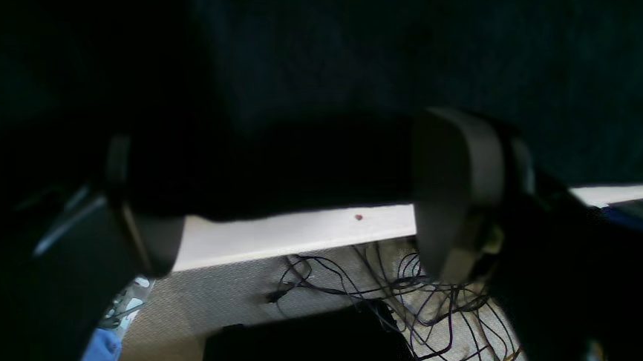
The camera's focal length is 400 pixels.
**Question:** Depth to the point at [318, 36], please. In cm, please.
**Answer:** Approx. 10.9 cm.

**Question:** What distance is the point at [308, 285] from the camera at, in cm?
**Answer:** Approx. 102.5 cm.

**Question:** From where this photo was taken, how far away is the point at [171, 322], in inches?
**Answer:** Approx. 40.3 in.

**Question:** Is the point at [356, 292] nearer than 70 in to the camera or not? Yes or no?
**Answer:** Yes.

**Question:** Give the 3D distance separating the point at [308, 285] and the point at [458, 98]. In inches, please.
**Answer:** Approx. 37.5 in.

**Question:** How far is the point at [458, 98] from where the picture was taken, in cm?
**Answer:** Approx. 12.1 cm.

